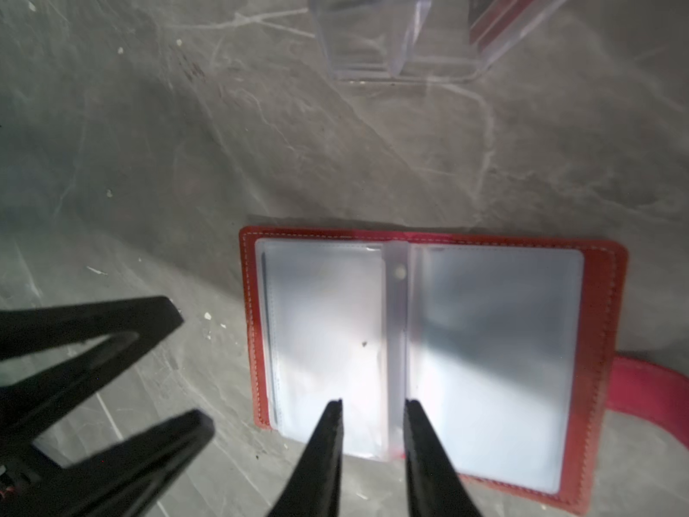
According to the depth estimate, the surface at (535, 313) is 11cm from the camera.
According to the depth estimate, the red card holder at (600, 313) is 10cm from the camera.
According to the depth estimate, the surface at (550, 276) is 10cm from the camera.
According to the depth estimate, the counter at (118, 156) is 18cm from the camera.
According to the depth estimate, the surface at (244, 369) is 17cm from the camera.
